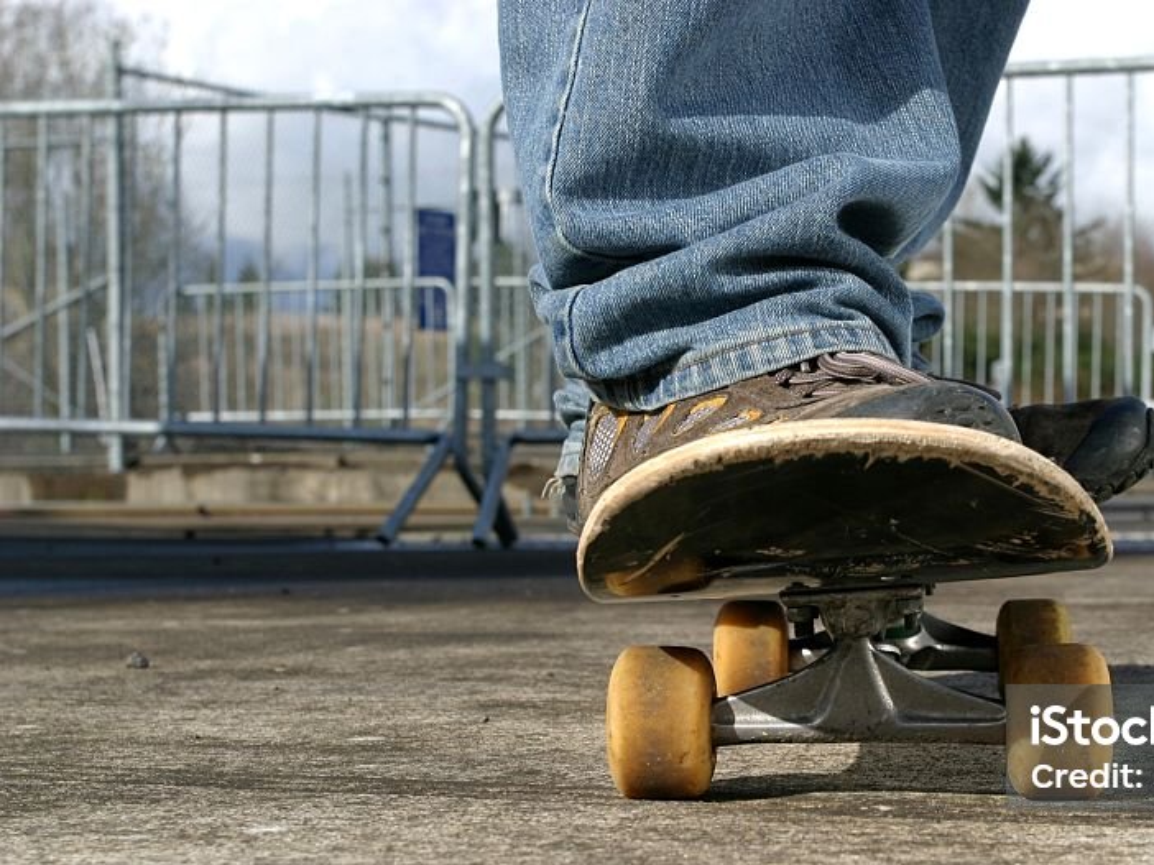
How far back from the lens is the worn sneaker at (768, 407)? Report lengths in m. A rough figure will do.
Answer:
About 1.33 meters.
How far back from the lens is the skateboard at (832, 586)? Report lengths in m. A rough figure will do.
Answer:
About 1.36 meters.
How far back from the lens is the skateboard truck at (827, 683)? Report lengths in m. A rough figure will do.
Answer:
About 1.36 meters.
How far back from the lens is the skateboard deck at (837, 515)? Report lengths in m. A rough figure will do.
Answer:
About 1.29 meters.
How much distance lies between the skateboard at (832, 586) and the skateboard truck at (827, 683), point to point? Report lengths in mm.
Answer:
Straight line: 42 millimeters.
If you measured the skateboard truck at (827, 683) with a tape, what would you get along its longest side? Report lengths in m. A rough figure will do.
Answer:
0.21 meters, roughly.
